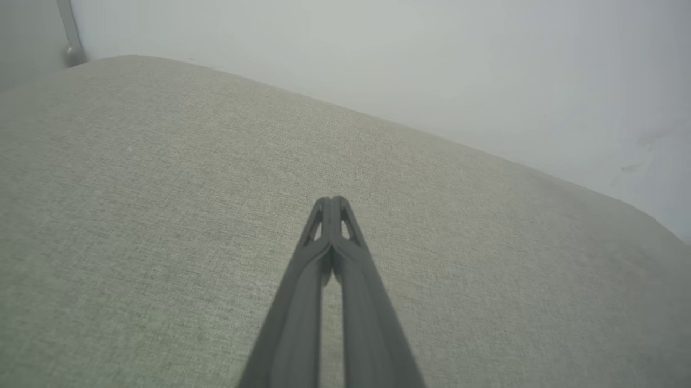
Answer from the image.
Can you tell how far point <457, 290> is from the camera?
21.4 cm.

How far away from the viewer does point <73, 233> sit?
16.6 cm.

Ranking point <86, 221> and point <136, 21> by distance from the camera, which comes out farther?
Point <136, 21>.

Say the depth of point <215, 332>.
14.9 cm.

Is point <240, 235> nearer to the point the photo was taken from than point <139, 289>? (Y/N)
N.

